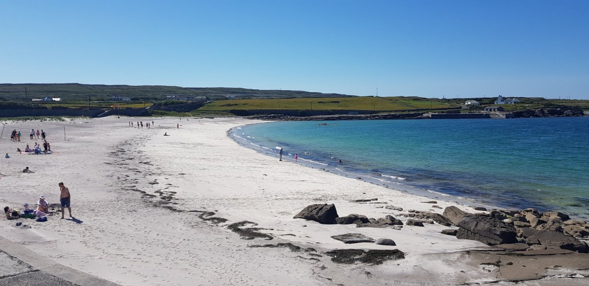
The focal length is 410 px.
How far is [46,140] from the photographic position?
36487 mm

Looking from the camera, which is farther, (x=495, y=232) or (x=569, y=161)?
(x=569, y=161)

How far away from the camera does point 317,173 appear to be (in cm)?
2531

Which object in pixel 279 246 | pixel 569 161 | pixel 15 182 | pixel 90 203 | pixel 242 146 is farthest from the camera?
pixel 242 146

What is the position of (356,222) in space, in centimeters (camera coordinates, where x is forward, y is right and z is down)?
(1284, 194, 249)

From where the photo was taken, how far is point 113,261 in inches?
359

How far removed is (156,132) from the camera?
53.0 metres

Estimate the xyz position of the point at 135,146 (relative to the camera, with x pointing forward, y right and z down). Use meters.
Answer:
(34.62, -13.35, 0.31)

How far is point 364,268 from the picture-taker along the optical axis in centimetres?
919

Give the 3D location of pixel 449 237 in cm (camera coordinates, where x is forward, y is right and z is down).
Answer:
(1175, 442, 270)

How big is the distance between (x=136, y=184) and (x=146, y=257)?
30.8 feet

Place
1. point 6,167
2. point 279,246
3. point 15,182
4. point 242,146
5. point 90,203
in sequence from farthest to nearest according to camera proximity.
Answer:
point 242,146 > point 6,167 > point 15,182 > point 90,203 > point 279,246

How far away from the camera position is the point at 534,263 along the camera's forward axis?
9.58 m

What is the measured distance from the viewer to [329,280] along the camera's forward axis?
8.51 m

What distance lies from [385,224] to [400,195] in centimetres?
627

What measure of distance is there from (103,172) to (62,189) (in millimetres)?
9271

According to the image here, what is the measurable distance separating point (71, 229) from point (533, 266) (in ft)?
38.3

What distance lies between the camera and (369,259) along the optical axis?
9.66 m

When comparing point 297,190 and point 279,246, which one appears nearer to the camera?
point 279,246

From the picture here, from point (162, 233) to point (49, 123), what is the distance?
2195 inches

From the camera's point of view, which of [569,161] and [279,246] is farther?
[569,161]

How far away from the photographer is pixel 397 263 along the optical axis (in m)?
9.52

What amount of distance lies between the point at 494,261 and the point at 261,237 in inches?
227
